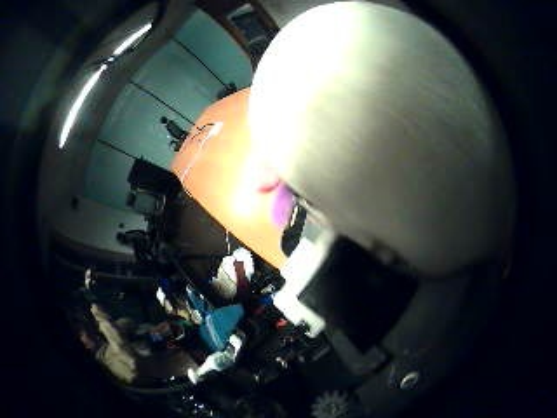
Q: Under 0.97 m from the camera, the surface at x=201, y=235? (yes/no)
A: No
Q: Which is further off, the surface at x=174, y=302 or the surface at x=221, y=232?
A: surface at x=221, y=232
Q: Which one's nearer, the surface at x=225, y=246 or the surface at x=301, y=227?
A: surface at x=301, y=227
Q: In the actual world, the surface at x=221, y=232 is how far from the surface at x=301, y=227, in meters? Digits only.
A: 1.67
